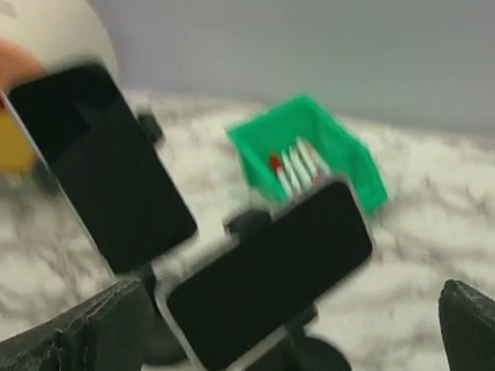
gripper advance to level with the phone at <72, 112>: 198 mm
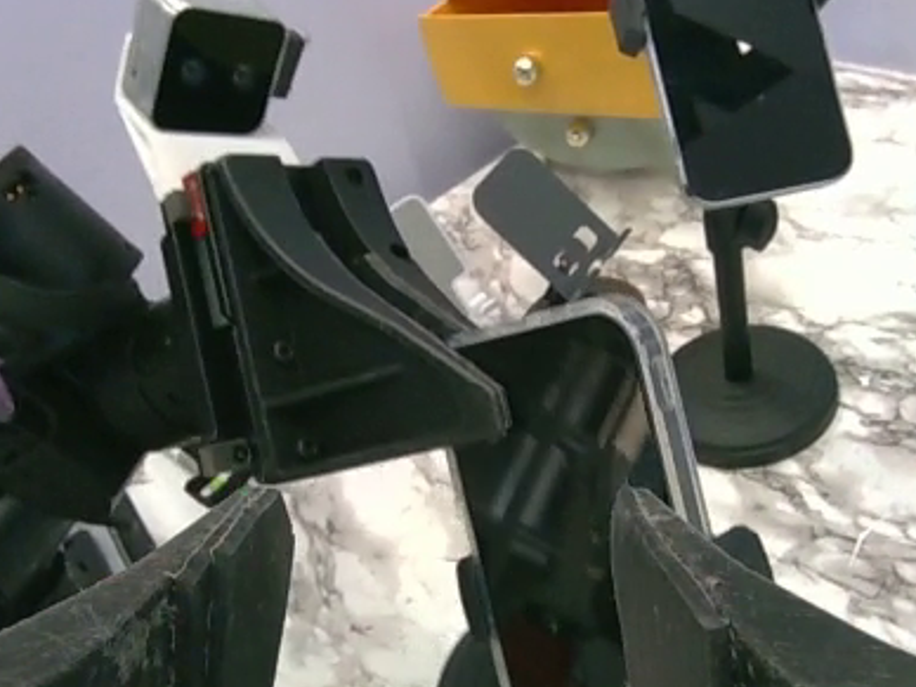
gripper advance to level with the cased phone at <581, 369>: 65 mm
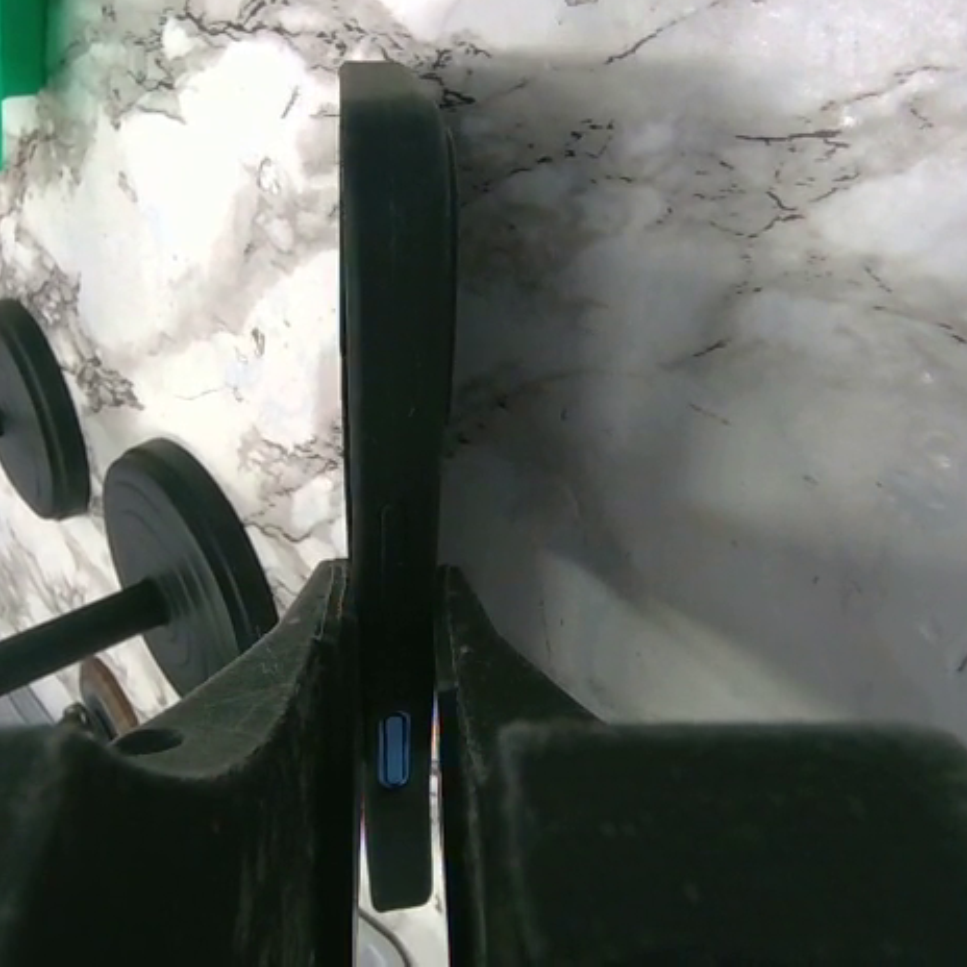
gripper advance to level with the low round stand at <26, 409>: 180 mm
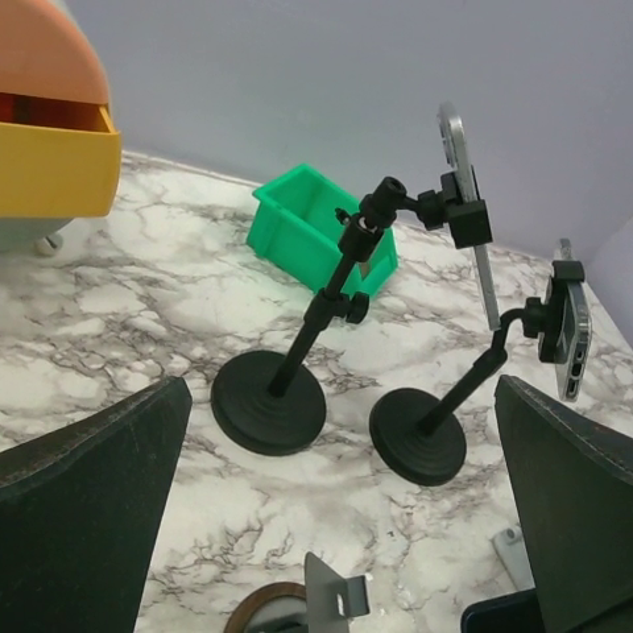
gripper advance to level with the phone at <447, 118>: 196 mm
